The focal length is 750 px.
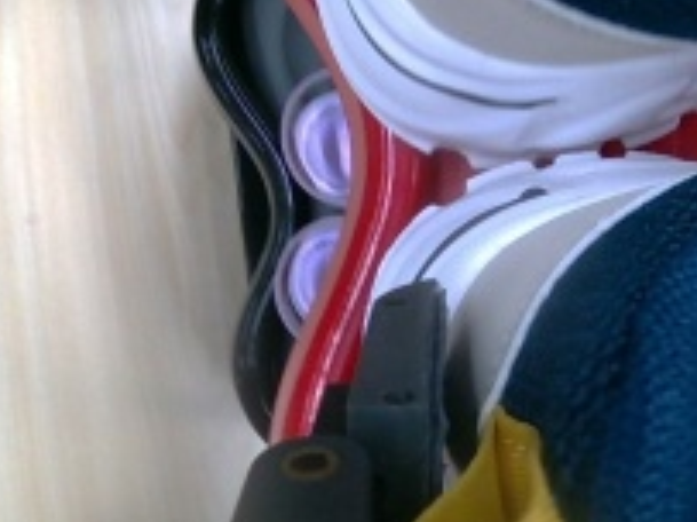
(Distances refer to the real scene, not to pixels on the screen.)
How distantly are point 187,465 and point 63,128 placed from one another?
0.694 feet

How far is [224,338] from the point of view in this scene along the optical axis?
1.556 feet

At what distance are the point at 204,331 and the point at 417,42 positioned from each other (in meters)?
0.36

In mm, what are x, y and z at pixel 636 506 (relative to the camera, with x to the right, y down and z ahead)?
(27, 23, 66)

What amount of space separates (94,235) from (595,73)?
38.6 cm

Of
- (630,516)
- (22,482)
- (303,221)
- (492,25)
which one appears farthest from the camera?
(22,482)

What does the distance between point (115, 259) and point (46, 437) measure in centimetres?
11.1

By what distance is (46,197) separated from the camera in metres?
0.46

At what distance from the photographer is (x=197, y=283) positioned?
472 millimetres

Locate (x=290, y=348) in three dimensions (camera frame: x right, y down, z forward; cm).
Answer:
(-2.8, 4.4, 38.0)

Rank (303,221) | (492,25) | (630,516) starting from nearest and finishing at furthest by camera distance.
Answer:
(630,516)
(492,25)
(303,221)

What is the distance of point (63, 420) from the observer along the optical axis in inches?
18.09

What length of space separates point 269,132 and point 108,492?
24.3 cm

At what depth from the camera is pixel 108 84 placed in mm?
466

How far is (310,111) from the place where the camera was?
1.184 ft

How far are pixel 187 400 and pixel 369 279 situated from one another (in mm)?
330

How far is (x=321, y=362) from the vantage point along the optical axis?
0.17 m

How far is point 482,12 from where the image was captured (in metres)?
0.12

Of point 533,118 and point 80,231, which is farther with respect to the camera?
point 80,231

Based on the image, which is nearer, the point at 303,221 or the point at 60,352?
the point at 303,221

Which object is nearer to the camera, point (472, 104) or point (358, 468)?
point (358, 468)

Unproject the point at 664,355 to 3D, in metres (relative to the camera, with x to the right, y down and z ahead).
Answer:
(0.032, 0.009, 0.071)

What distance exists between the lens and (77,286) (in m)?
0.46
